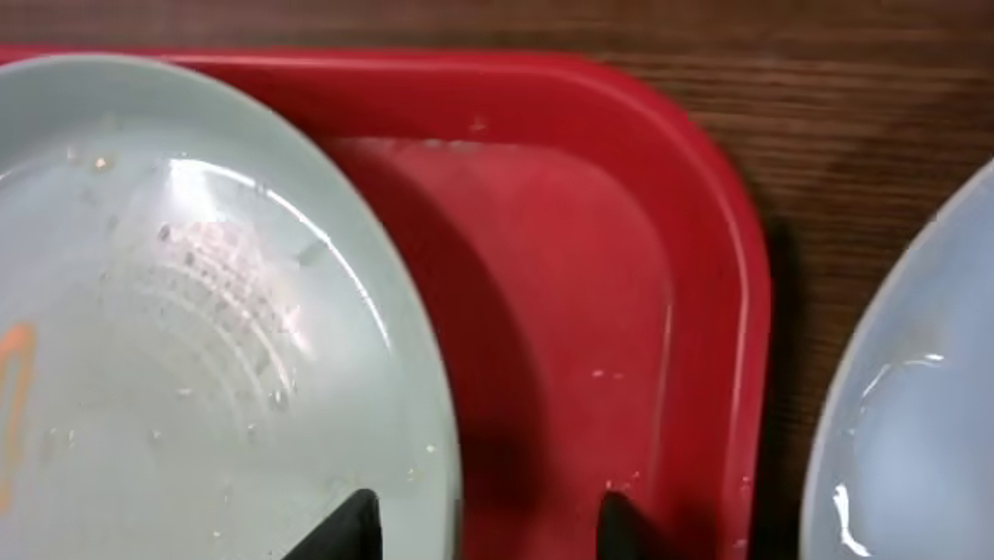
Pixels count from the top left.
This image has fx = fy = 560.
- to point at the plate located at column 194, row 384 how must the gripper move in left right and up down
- Left by 67 mm; up by 3 mm
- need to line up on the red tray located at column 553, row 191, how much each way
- Right by 14 mm; up by 44 mm
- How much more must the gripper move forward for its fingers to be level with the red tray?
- Approx. 51 mm
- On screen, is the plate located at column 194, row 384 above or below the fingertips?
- Above
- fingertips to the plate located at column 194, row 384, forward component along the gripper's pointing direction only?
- Approx. 37 mm
